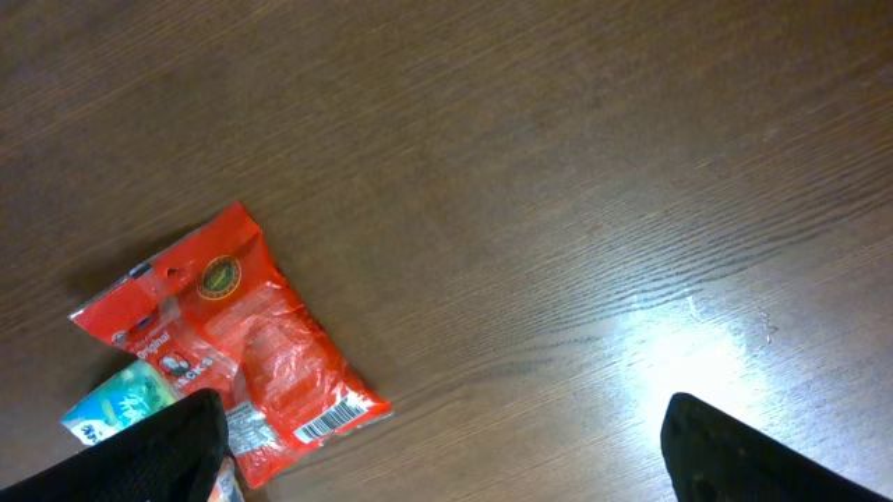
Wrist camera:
Vertical direction of the red bag at pixel column 203, row 311 from the barcode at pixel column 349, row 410 in the frame: up
To align with the gripper, the red bag at pixel column 203, row 311 must be shifted in the image frame to the right.
If the red bag at pixel column 203, row 311 were picked up and set down at the barcode, it would have traveled across the image to the right.
